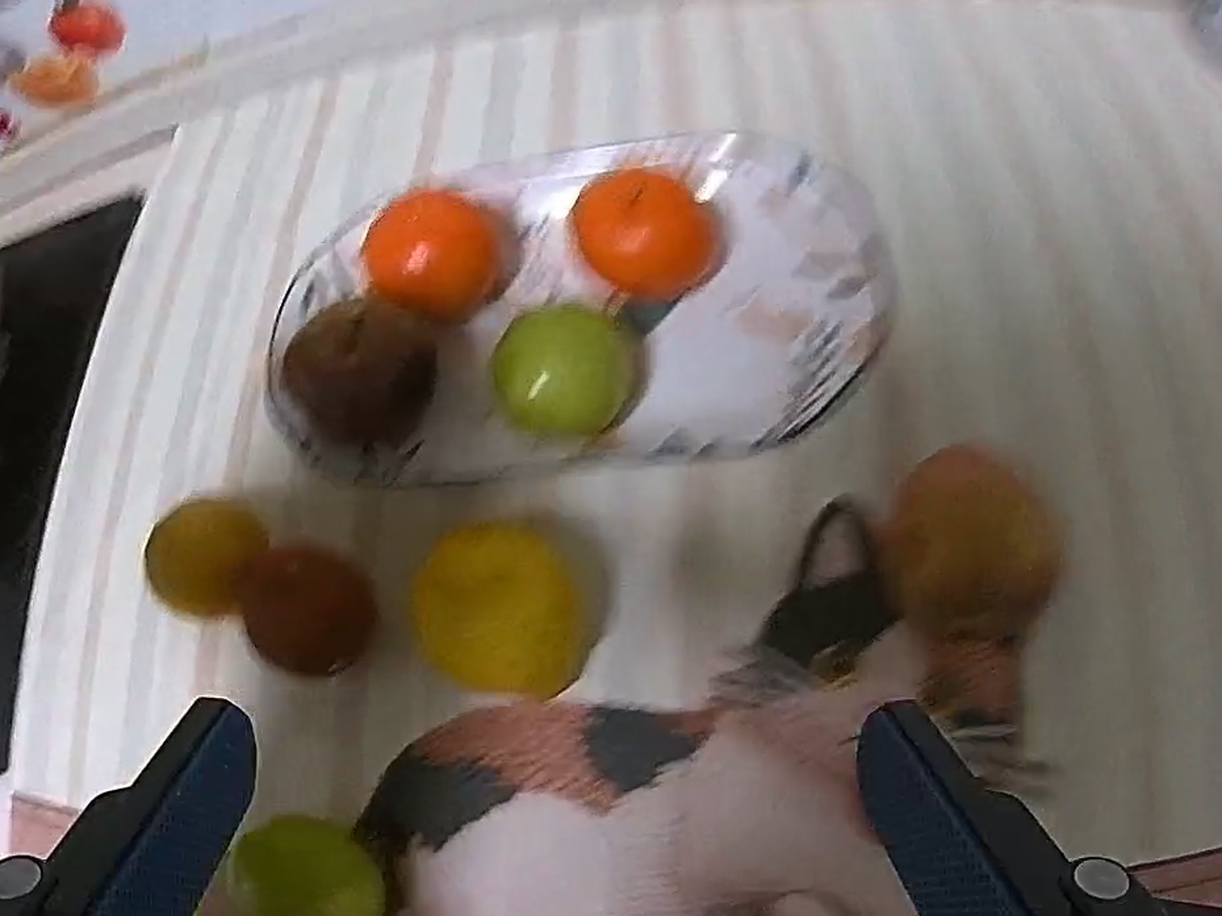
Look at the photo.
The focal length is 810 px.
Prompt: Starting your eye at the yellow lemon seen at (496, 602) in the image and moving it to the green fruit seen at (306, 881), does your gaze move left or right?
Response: left

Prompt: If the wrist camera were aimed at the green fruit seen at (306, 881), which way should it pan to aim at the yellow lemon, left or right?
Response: right

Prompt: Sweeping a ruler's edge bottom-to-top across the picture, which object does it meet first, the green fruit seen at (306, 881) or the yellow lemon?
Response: the green fruit

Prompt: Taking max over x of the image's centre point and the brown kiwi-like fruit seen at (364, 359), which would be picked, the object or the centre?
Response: the centre

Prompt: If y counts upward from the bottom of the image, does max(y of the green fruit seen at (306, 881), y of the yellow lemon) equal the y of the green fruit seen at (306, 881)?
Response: no

